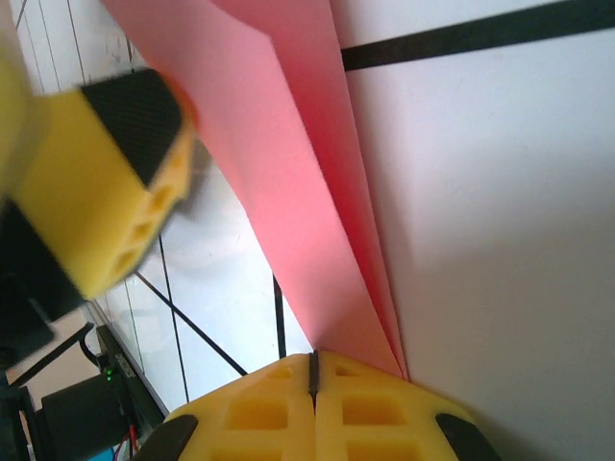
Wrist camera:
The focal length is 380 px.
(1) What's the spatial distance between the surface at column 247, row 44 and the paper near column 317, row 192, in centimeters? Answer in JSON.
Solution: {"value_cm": 3.3}
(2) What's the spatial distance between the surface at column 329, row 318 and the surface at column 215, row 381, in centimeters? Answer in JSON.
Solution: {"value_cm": 10.6}
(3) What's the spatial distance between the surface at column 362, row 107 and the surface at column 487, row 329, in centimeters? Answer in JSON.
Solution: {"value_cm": 4.4}
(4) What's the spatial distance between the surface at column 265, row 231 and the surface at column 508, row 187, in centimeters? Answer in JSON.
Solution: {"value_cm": 5.7}
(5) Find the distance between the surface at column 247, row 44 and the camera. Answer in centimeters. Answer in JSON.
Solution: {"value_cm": 7.6}
